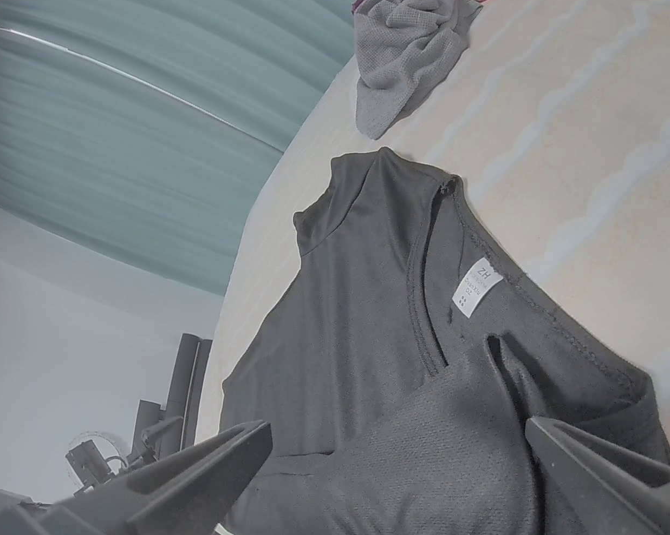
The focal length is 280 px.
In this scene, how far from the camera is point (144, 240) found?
218.0 cm

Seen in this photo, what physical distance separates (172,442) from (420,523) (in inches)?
89.31

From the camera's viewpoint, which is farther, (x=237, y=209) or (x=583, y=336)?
(x=237, y=209)

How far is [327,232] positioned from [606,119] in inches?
11.96

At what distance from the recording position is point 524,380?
0.314ft

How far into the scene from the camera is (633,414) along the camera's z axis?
55mm

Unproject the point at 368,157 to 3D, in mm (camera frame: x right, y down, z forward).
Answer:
(37, -133, 326)

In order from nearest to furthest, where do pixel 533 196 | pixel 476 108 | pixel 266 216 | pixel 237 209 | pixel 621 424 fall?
pixel 621 424 < pixel 533 196 < pixel 476 108 < pixel 266 216 < pixel 237 209

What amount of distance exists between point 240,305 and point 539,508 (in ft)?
2.478

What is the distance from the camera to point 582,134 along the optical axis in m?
0.111

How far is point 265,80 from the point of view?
137.0 centimetres

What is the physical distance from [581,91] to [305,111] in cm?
160.3

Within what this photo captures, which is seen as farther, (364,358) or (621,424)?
(364,358)

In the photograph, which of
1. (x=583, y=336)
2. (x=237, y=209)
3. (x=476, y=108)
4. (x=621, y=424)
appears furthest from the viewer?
(x=237, y=209)

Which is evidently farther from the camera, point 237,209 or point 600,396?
point 237,209

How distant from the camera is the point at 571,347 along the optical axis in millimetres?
88

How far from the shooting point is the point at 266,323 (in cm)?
45.0

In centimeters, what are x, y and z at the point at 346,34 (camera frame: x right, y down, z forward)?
(0.6, -116.8, 118.5)

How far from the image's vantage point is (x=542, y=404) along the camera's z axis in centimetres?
8.6

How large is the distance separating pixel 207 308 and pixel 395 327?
2.592 metres

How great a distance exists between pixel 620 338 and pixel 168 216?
8.026ft

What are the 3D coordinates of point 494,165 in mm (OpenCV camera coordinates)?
(106, -73, 166)

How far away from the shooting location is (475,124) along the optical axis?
19.6cm
